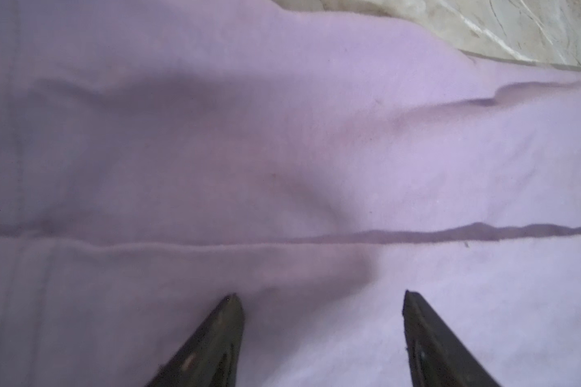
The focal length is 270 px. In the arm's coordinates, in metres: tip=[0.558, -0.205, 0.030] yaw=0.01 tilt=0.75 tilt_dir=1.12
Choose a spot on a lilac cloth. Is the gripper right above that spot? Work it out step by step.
Lilac cloth: pixel (189, 144)
Spot straight below the gripper: (306, 303)
Offset right in the picture ≈ -0.045 m
Offset up in the picture ≈ 0.055 m
Picture right, in the arm's axes = (cos(yaw), sin(yaw)) = (cos(0.01), sin(0.01)) = (1.000, 0.010)
Picture up, in the arm's axes = (-sin(yaw), cos(yaw)) = (-0.010, 1.000)
Move = offset right × picture right + offset up × picture up = -0.045 × (1.000, 0.010) + 0.055 × (-0.010, 1.000) = (-0.046, 0.055) m
New position = tip + move = (0.558, -0.205) + (-0.046, 0.055) = (0.512, -0.150) m
Length of the move = √((-0.046)² + 0.055²) = 0.072 m
Lined up (within 0.02 m)? 0.072 ≥ 0.02, so no
